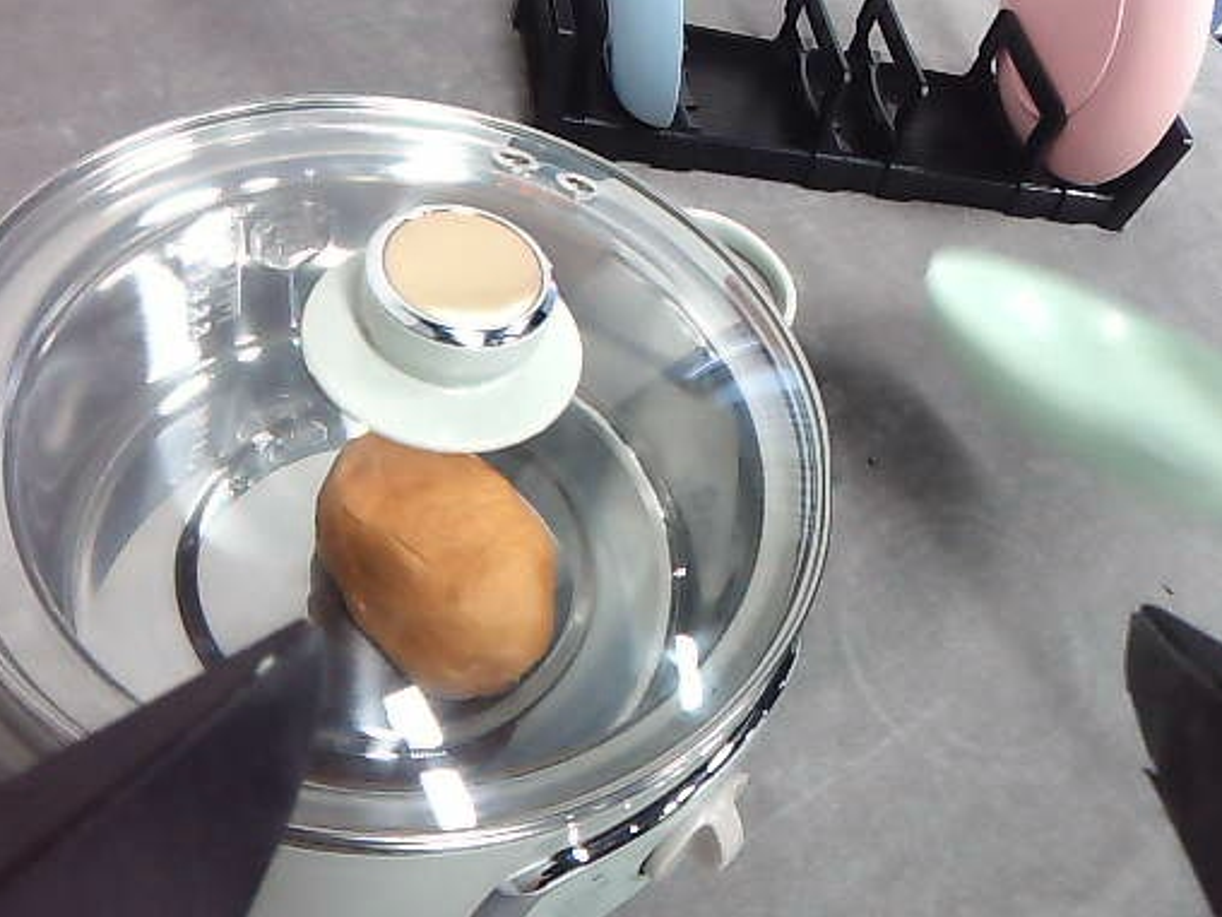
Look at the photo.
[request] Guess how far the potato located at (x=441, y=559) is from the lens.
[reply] 32.6 cm.
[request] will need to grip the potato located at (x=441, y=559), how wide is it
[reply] 6.2 cm.
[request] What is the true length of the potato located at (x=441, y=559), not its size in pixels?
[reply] 8.8 cm.
